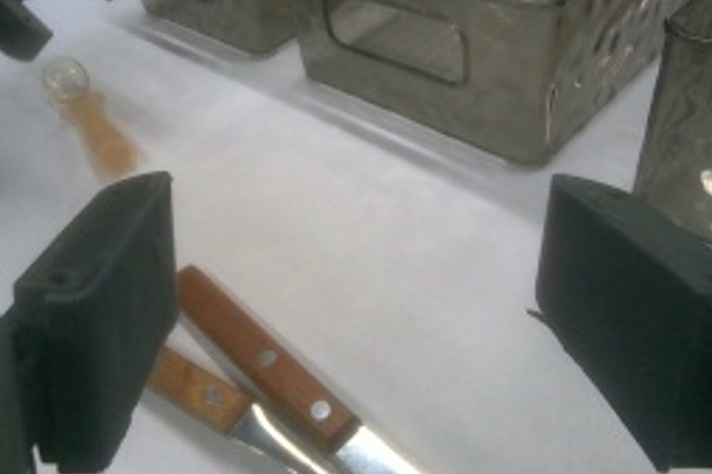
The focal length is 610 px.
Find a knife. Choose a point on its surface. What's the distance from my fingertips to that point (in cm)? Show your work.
Where the fingertips would meet: pixel (349, 217), depth ≈ 11.2 cm
Knife: pixel (391, 469), depth ≈ 16.6 cm
Ahead = object depth - fingertip depth = 16.6 - 11.2 = 5.4 cm
Right of the fingertips ≈ 1.6 cm
Down from the fingertips ≈ 7.3 cm
Distance = √(ahead² + right² + down²) = √(5.4² + 1.6² + 7.3²) = 9.2 cm
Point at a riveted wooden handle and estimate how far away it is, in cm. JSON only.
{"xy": [304, 402], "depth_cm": 18.0}
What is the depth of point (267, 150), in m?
0.306
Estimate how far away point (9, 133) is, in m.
0.367
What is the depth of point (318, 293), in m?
0.232
